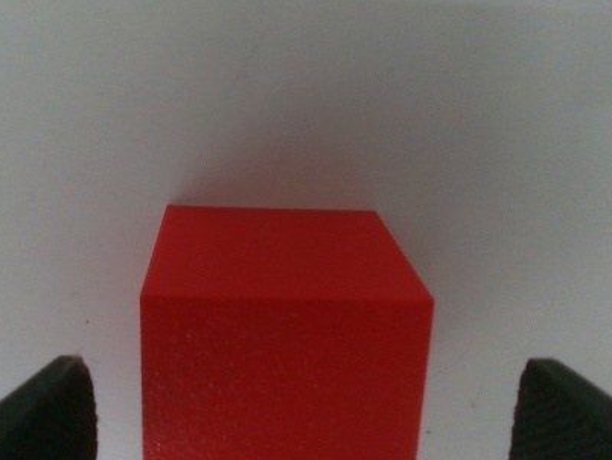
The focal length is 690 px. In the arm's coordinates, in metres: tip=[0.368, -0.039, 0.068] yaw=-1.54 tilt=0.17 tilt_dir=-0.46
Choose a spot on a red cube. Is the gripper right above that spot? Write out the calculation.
Red cube: pixel (285, 361)
Spot straight below the gripper: (301, 413)
Gap right in the picture ~ -0.003 m
Gap up in the picture ~ 0.011 m
Picture right, in the arm's axes = (cos(yaw), sin(yaw)) = (cos(-1.54), sin(-1.54)) = (0.031, -1.000)
Picture up, in the arm's axes = (-sin(yaw), cos(yaw)) = (1.000, 0.031)
Move = gap right * picture right + gap up * picture up = -0.003 * (0.031, -1.000) + 0.011 * (1.000, 0.031) = (0.011, 0.003) m
New position = tip + move = (0.368, -0.039) + (0.011, 0.003) = (0.379, -0.036) m
Distance to move = sqrt(0.011**2 + 0.003**2) = 0.011 m
Lined up (within 0.02 m)? 0.011 < 0.02, so yes
